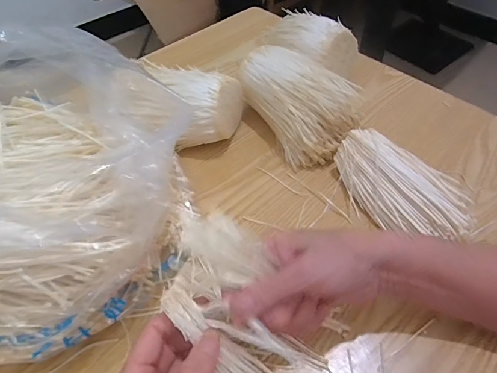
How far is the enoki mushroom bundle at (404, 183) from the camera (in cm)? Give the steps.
Edge pixels: (336, 152), (467, 234)
Actual size ≈ 16.4 cm
Size in pixels = √((467 - 336)² + (234 - 152)²) = 155 px
Focal length ≈ 370 px
Distance from the camera = focal length · actual size / size in pixels = 370 · 16.4 / 155 = 39.1 cm
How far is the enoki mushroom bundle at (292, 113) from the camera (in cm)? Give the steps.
Edge pixels: (242, 62), (344, 138)
Actual size ≈ 15.9 cm
Size in pixels = √((344 - 242)² + (138 - 62)²) = 127 px
Distance from the camera = focal length · actual size / size in pixels = 370 · 15.9 / 127 = 46.3 cm
